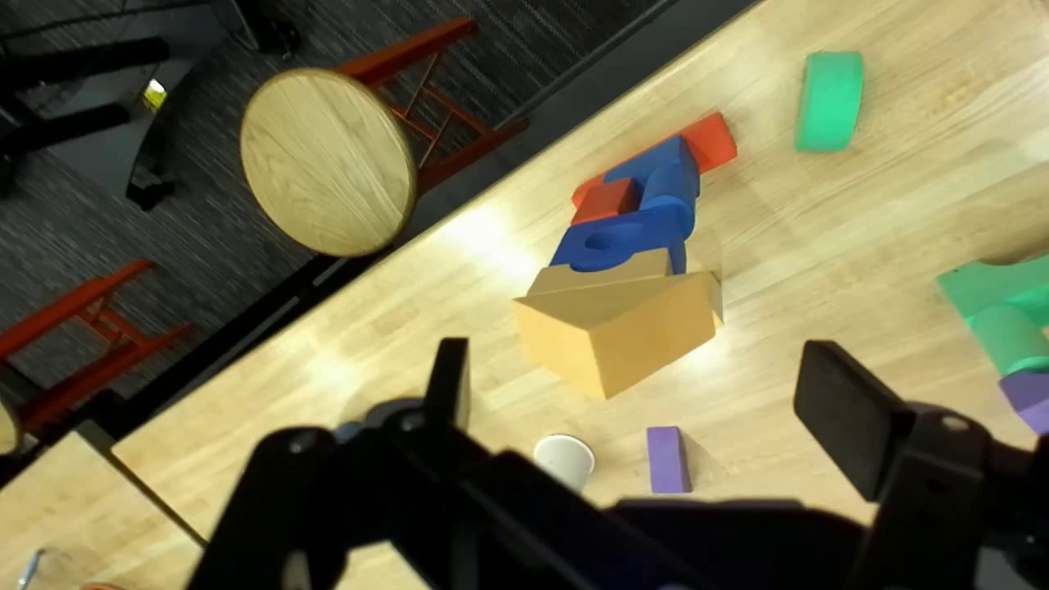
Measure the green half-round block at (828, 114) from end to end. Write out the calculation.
Real size: about 7.8 cm
Edge pixels: (823, 151), (838, 52)
Size in the image = sqrt((838 - 823)^2 + (151 - 52)^2) = 100 px
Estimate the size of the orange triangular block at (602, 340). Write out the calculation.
Real size: about 9.6 cm
Edge pixels: (528, 352), (714, 324)
Size in the image = sqrt((714 - 528)^2 + (352 - 324)^2) = 188 px
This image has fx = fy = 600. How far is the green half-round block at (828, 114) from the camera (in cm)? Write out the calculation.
Distance from the camera = focal length * real size / size in the image = 600 * 7.8 / 100 = 46.8 cm
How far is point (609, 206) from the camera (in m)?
0.427
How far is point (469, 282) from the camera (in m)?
0.699
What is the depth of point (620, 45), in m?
1.469
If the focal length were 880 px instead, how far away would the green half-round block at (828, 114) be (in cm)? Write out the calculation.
Distance from the camera = focal length * real size / size in the image = 880 * 7.8 / 100 = 68.6 cm
